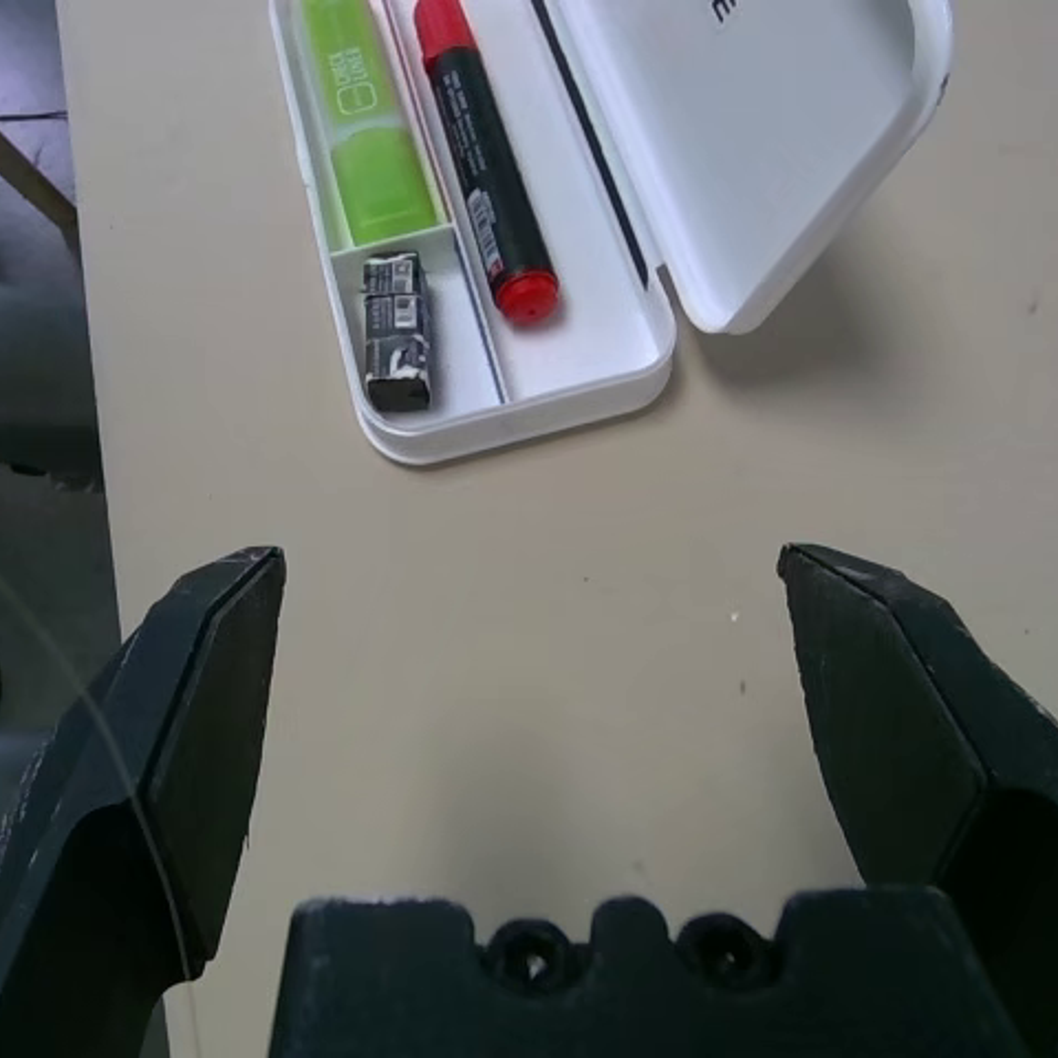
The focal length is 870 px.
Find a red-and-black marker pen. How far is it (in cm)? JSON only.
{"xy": [519, 270], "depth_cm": 23.2}
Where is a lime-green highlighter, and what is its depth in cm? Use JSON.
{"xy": [386, 203], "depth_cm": 24.8}
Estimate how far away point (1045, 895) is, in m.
0.075
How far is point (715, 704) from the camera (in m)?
0.202
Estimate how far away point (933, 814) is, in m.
0.083
